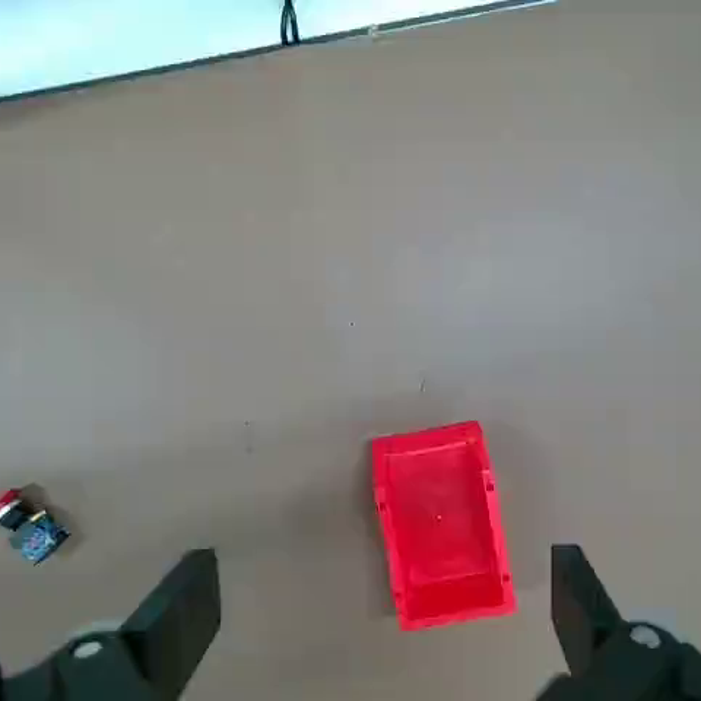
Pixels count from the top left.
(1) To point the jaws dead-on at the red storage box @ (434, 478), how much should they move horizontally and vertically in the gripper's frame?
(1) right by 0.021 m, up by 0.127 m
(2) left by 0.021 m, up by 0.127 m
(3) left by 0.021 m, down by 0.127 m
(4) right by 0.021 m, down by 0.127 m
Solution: 4
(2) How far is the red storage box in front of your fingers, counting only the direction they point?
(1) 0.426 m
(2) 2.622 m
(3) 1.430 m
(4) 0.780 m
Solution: 1
